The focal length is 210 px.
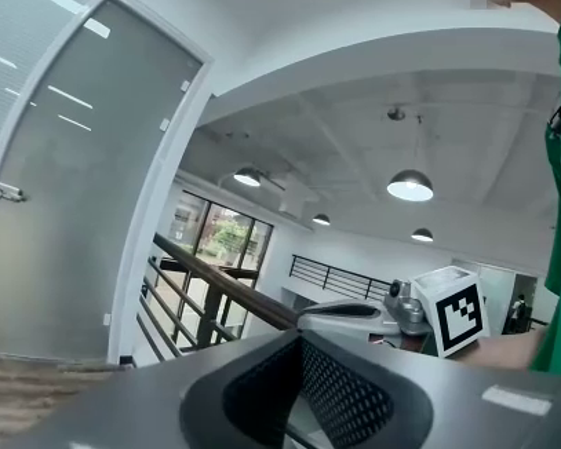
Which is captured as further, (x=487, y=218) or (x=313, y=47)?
(x=487, y=218)

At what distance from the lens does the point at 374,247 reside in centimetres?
603.4

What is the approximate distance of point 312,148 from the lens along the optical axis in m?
4.189

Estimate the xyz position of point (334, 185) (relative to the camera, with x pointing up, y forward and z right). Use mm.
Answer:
(1048, 5315, 1408)

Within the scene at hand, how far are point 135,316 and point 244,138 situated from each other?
405.0 cm

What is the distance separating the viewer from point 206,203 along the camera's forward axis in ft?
17.610

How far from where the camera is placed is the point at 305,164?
195.18 inches

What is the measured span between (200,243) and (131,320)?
4.315 metres

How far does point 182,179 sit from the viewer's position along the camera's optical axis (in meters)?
4.347

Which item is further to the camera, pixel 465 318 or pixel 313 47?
pixel 313 47

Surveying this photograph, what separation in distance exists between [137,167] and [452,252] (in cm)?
661.8

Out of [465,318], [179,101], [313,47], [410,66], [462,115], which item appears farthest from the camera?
[462,115]

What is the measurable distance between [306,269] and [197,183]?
4.555m

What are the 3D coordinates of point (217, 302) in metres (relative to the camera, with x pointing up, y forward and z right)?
(-0.365, 0.930, -0.302)

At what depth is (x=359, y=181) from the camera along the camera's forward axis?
4869mm

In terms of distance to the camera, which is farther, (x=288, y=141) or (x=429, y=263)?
(x=429, y=263)

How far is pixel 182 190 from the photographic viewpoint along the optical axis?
4.717m

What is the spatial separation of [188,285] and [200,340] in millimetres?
4794

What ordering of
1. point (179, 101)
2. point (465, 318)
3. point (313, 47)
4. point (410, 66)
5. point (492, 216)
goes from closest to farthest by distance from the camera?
point (465, 318) < point (410, 66) < point (313, 47) < point (179, 101) < point (492, 216)

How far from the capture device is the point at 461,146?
103.48 inches

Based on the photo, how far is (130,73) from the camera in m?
0.998

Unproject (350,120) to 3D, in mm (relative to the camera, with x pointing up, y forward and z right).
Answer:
(1729, 3106, 1131)

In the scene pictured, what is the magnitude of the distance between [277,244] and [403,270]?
4.157 meters
